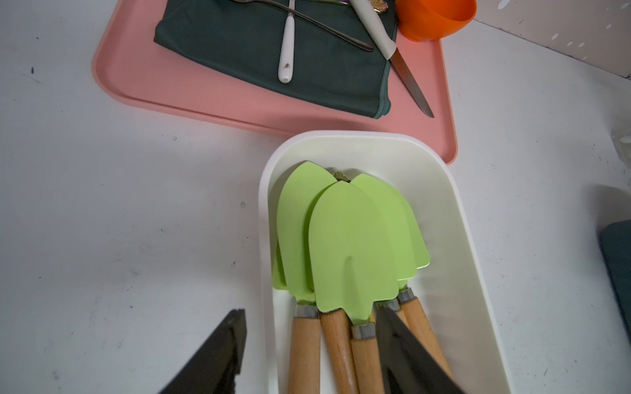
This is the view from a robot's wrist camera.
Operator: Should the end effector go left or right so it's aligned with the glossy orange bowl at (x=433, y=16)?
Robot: Right
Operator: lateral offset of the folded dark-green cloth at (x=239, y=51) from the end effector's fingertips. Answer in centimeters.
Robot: Left 7.6 centimeters
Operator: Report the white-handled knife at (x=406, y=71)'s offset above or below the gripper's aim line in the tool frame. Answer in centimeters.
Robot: Up 9.0 centimeters
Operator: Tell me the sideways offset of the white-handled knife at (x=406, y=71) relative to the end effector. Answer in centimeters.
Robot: Right 12.7 centimeters
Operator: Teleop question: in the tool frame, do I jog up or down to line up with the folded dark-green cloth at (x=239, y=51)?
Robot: Up
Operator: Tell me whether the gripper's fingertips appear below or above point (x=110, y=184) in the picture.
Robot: Below
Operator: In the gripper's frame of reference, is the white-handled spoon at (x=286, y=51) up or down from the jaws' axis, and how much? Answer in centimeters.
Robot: Up 10.7 centimeters
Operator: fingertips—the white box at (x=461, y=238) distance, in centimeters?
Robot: 14.4 centimeters
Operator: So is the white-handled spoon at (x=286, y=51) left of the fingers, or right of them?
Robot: Left
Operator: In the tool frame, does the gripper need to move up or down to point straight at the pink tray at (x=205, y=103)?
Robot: Up
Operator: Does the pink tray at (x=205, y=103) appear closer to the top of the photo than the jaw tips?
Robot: Yes
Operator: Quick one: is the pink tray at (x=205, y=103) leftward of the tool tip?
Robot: Yes
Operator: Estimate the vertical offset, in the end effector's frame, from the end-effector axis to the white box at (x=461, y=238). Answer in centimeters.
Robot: Down 2.2 centimeters
